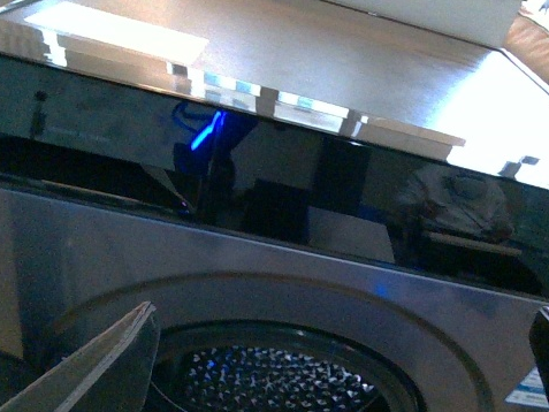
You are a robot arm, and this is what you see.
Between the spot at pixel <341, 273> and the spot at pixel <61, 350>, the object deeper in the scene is the spot at pixel <61, 350>.
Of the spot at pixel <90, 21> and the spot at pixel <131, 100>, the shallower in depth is the spot at pixel <131, 100>.
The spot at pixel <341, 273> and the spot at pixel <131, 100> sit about 0.175 m from each other.
